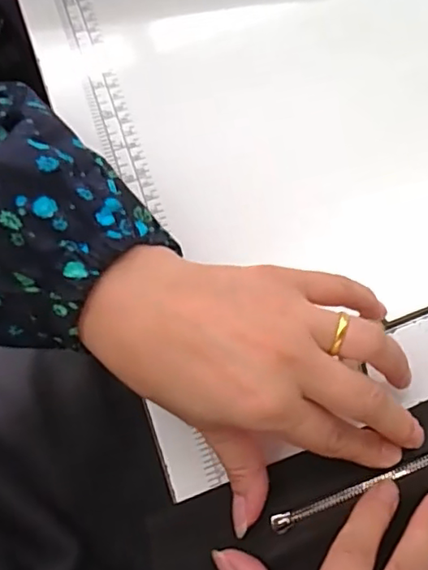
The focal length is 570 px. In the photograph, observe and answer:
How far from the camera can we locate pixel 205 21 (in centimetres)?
40.7

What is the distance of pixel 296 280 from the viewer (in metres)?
0.27

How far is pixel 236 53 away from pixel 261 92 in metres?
0.03

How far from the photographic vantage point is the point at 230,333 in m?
0.25

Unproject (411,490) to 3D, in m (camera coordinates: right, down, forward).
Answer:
(0.099, 0.103, 0.269)

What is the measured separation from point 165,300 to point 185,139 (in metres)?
0.19

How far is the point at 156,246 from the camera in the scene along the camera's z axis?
279mm

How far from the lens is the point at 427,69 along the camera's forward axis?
36.4cm

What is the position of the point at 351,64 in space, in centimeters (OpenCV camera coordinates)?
(9.6, -15.2, 38.0)

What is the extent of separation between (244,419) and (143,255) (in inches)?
3.48

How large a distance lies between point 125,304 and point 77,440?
26.1 cm

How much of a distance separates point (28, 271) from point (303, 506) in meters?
0.17

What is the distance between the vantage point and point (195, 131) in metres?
0.41

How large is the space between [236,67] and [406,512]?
30.7 centimetres

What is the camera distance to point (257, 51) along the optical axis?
0.40 metres

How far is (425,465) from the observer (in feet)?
0.90

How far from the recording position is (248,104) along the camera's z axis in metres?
0.40

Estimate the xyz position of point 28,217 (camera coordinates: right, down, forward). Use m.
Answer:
(-0.076, -0.029, 0.262)
